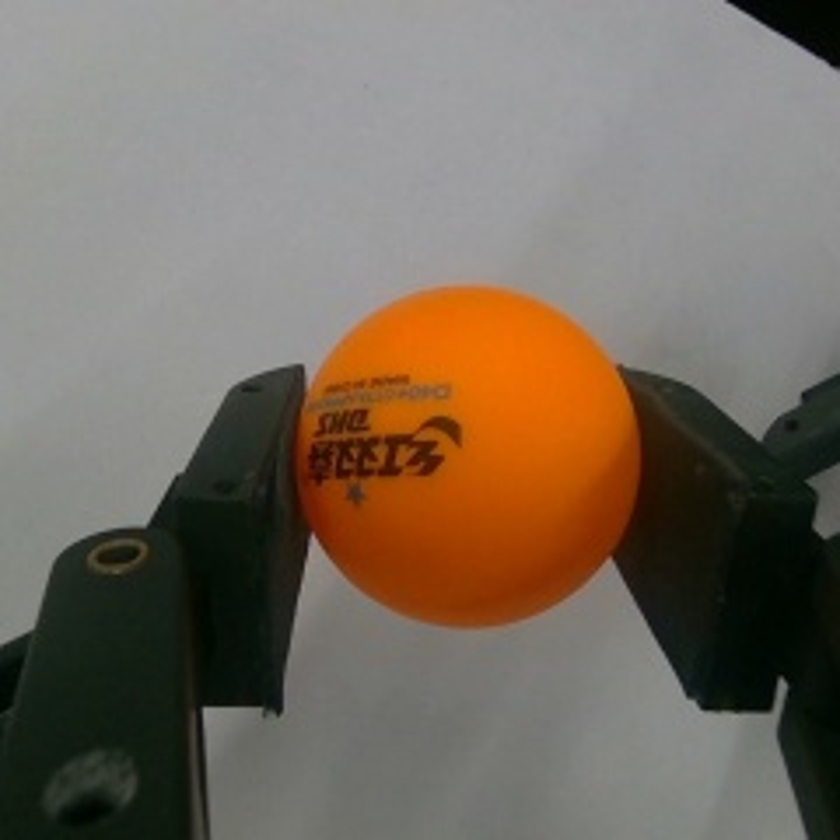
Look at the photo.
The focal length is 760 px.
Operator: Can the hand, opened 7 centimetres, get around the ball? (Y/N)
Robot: Y.
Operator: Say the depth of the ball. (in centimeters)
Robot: 7.7 centimetres or so.
